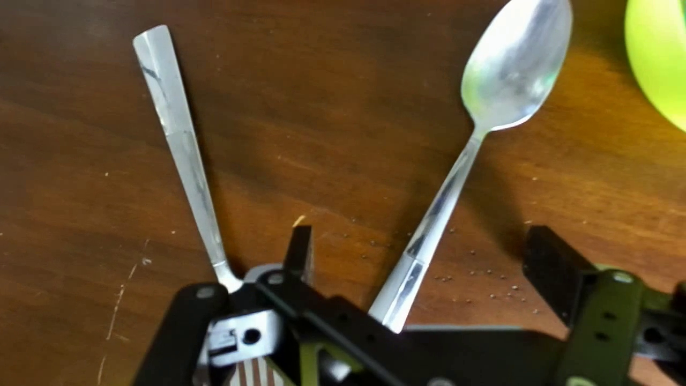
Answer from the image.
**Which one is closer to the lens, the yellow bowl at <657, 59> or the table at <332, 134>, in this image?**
The yellow bowl.

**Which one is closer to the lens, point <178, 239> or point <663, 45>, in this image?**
Point <663, 45>.

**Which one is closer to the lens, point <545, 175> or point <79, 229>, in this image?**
Point <545, 175>.

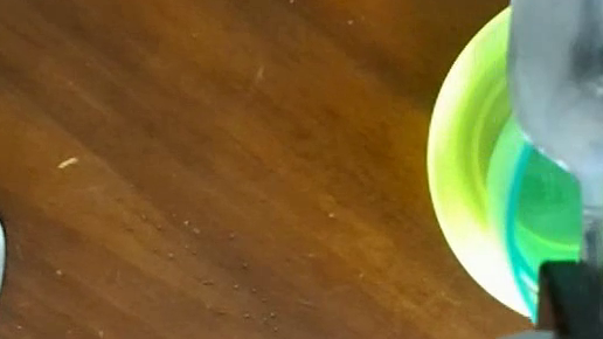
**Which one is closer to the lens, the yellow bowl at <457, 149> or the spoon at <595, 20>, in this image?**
The spoon.

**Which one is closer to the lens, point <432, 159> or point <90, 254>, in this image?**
Point <432, 159>.

